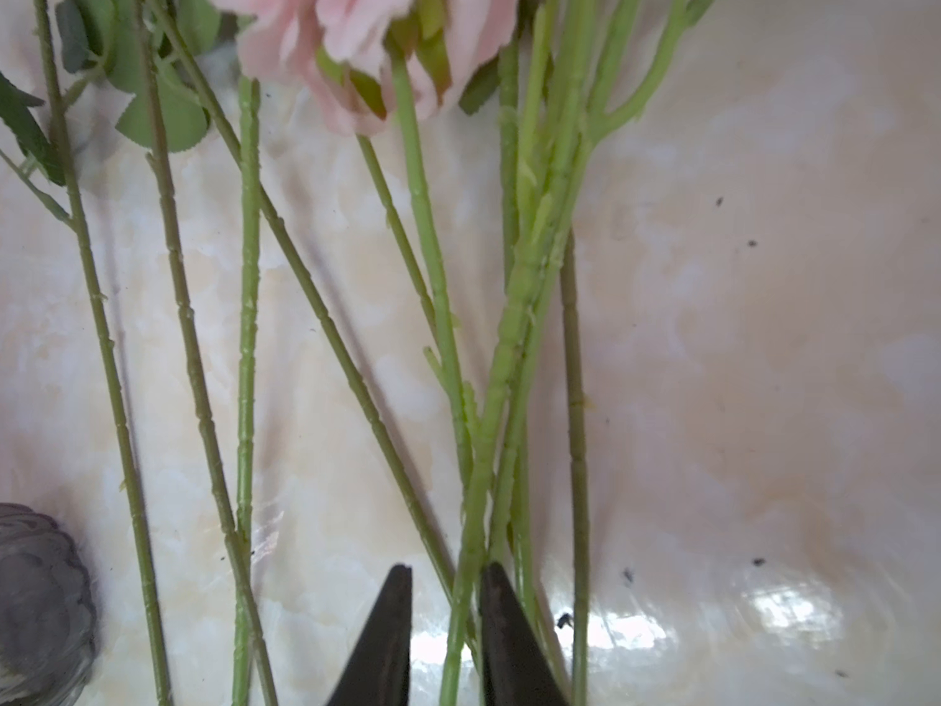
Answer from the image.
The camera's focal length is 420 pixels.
Question: In an image editor, if I drag the flower stem @ (254, 256) horizontally until it overlaps the gripper, which direction, left or right, do I drag?
Answer: right

Question: Would a small leftward step of the gripper, as seen by the wrist camera, shrink its side-to-side gap to the flower stem @ (254, 256)?
Answer: yes

Question: Going straight to the pale pink bloom @ (337, 12) from the green stem @ (59, 132), does the wrist move toward the image's right or left side?
Answer: right

Question: Reading across the image the way English is read, which one comes later, the pale pink bloom @ (337, 12) or the green stem @ (59, 132)?
Answer: the pale pink bloom

Question: Trimming the picture strip by strip from its bottom, does the pale pink bloom @ (337, 12) survive longer than the flower stem @ (254, 256)?
Answer: yes

Question: Would the pale pink bloom @ (337, 12) need a longer hook than the flower stem @ (254, 256) to pull it in to the camera?
Answer: no

